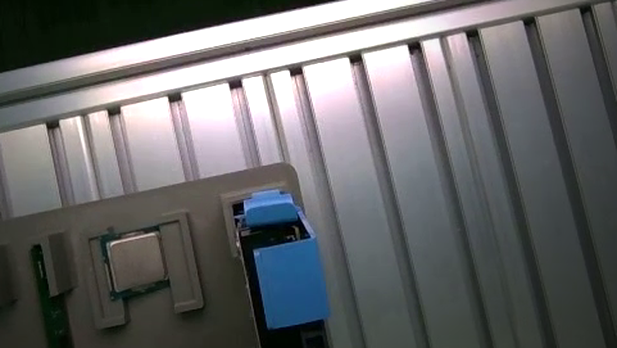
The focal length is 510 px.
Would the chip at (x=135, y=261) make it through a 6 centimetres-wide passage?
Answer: Yes.
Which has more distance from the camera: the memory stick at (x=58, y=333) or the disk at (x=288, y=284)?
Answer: The memory stick sits farther back.
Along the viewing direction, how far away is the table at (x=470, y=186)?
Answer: Somewhere near 32.4 centimetres.
